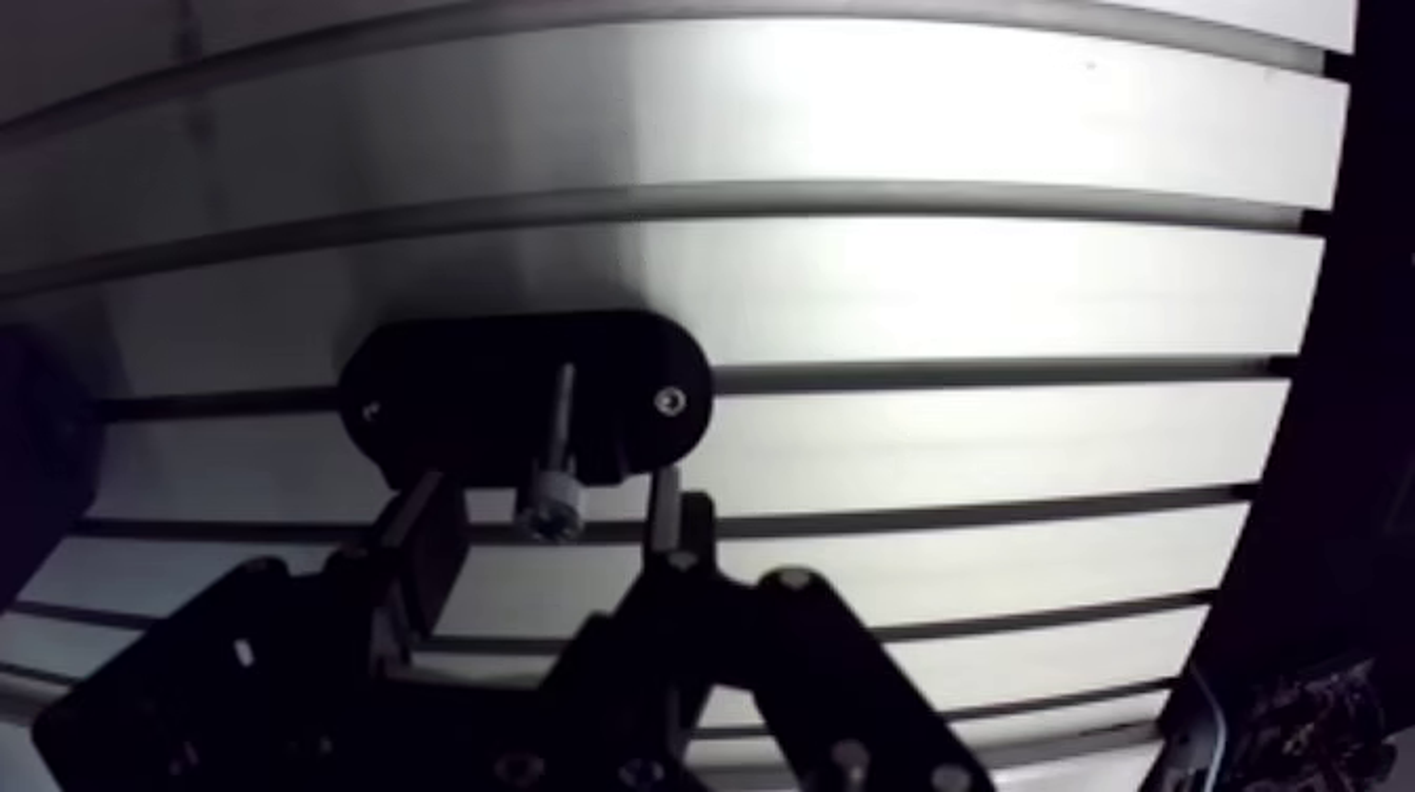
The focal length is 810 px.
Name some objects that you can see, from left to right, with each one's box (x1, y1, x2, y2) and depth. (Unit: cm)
black oval mount: [339, 310, 714, 491], 20.6 cm
metal bolt: [653, 385, 686, 417], 20.8 cm

